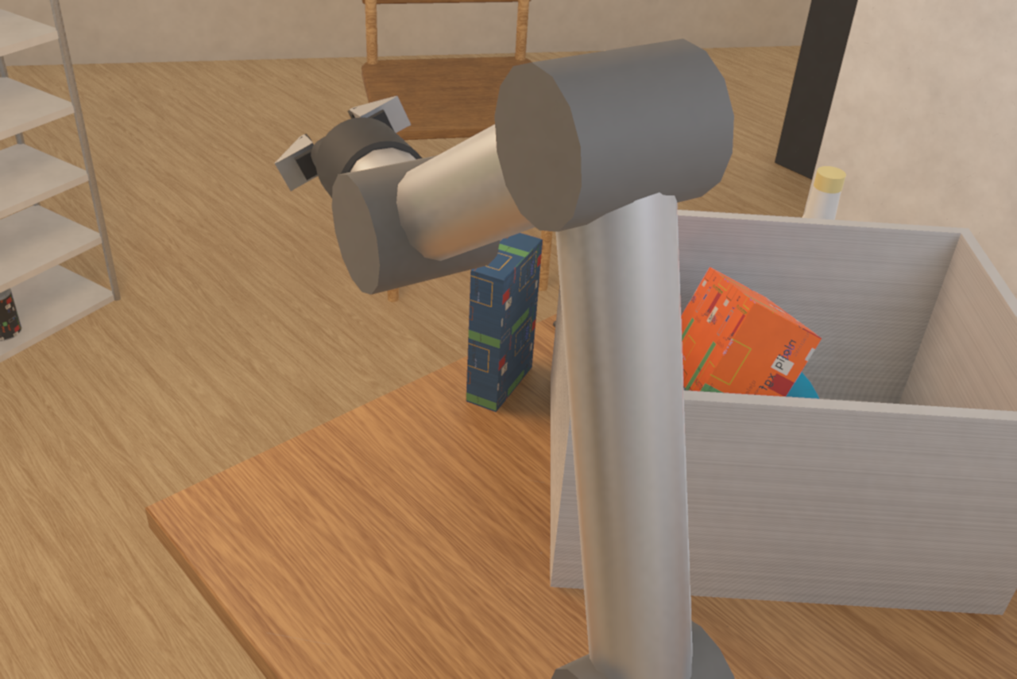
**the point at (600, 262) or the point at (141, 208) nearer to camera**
point at (600, 262)

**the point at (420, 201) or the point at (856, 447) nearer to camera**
point at (420, 201)

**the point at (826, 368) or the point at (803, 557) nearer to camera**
point at (803, 557)

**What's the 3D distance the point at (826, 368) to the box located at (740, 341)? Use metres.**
0.332

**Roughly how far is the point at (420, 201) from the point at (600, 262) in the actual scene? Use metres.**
0.161

